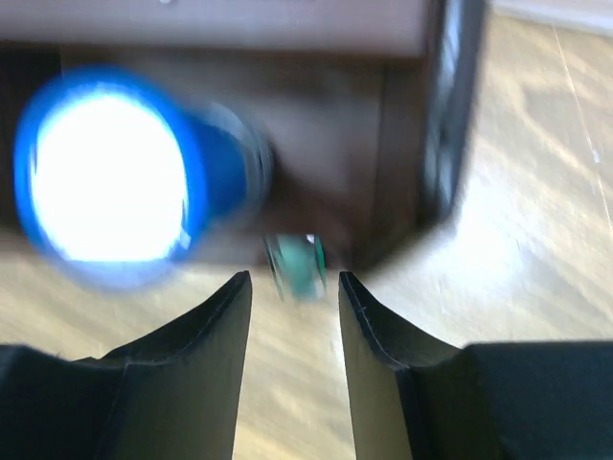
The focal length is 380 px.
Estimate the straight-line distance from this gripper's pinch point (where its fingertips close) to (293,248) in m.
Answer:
0.014

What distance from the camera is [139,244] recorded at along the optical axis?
5.3 cm

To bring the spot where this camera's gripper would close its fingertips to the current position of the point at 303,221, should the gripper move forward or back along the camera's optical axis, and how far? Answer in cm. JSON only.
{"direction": "back", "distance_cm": 3.3}

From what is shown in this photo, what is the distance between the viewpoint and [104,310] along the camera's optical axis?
216mm

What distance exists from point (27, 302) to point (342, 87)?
222 millimetres

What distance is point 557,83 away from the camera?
0.623ft

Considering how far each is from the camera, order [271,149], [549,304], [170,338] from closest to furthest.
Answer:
[170,338], [271,149], [549,304]

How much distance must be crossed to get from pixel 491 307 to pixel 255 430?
16.0cm

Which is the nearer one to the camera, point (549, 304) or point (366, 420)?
point (366, 420)

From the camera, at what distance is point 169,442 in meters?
0.066

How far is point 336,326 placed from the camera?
0.216 m

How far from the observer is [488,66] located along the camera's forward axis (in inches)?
7.44

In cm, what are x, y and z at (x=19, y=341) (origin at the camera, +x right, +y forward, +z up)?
(-17.2, 22.1, -6.5)

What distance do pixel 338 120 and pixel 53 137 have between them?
0.073m

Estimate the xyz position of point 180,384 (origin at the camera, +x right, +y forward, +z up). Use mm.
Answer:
(-23, 66, -27)

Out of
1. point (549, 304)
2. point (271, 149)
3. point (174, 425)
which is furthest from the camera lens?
point (549, 304)

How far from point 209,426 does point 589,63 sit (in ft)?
0.765

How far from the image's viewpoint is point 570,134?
19.4 cm

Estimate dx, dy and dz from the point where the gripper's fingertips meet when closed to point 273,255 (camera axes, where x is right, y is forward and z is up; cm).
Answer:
(-0.9, 0.9, 1.0)

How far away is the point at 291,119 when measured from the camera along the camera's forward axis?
0.106m

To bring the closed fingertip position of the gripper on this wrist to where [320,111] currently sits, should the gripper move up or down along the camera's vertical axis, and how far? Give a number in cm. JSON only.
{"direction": "up", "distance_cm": 5.3}

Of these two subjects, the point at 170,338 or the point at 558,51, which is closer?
the point at 170,338

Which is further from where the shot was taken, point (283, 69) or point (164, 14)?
point (283, 69)

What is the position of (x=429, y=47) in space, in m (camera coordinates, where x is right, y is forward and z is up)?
(0.022, 0.068, 0.033)

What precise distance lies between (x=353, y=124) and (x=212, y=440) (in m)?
0.088

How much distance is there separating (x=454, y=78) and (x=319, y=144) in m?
0.049

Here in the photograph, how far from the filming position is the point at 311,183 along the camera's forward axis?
0.113m
